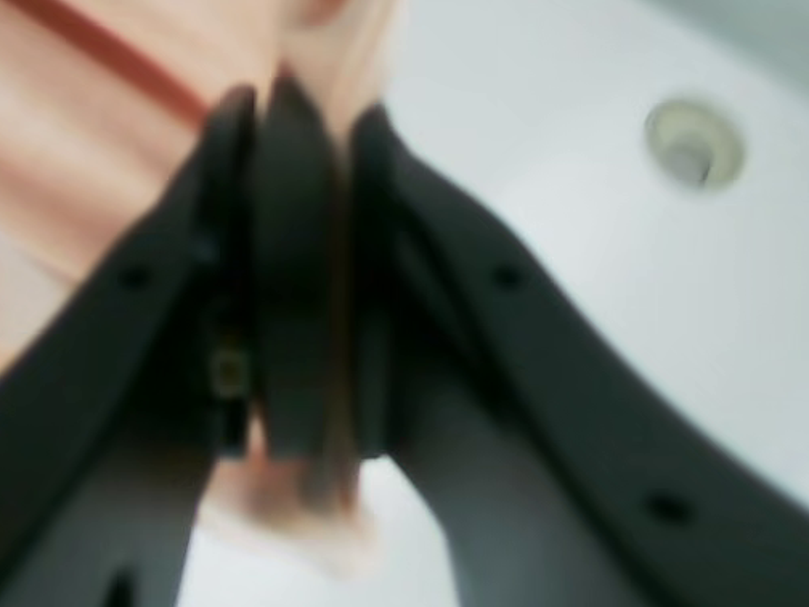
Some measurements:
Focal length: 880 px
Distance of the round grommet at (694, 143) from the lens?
55.9 centimeters from the camera.

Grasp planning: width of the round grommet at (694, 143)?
Maybe 6.6 centimeters.

